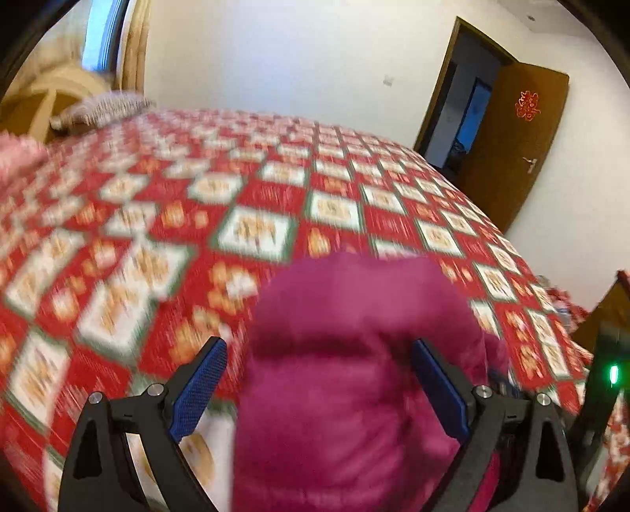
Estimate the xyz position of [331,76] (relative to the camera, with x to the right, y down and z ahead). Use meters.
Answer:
(0.116, -1.605, 1.517)

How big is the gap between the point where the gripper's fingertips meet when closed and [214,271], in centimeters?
14.1

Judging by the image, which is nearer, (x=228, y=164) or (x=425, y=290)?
(x=425, y=290)

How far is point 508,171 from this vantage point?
1614 mm

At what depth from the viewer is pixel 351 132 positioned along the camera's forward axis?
1027mm

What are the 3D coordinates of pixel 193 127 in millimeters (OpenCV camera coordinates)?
(-421, -486, 638)

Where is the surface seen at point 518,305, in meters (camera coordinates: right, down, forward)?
(0.339, 0.057, 0.302)

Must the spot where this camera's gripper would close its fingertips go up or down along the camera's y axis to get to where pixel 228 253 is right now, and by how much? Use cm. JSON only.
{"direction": "up", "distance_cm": 5.4}

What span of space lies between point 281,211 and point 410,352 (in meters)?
0.27

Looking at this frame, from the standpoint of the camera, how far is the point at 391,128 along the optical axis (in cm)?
186.7

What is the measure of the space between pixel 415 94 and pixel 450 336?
2.35 m

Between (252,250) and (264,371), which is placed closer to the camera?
(264,371)

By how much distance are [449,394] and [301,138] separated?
0.80m

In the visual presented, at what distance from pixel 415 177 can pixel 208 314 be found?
685 mm

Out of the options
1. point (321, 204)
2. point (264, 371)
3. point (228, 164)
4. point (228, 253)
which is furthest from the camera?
point (228, 164)

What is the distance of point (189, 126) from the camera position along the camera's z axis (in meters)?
0.65

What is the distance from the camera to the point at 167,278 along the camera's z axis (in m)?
0.20

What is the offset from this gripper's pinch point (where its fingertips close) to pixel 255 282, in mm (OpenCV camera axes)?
(-59, -24, 97)

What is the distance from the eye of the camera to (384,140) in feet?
3.50

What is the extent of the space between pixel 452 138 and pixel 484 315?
4.37 m

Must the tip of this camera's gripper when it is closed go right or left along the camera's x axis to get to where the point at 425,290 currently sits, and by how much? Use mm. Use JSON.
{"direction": "right", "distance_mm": 59}

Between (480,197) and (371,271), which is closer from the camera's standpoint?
(371,271)

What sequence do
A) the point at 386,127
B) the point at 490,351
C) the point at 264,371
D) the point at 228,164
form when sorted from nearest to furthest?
the point at 264,371 → the point at 490,351 → the point at 228,164 → the point at 386,127

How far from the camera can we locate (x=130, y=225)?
248 millimetres

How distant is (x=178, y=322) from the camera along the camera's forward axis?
0.17 metres

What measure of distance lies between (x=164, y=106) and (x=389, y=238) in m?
2.30

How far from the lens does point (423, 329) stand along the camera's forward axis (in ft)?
0.39
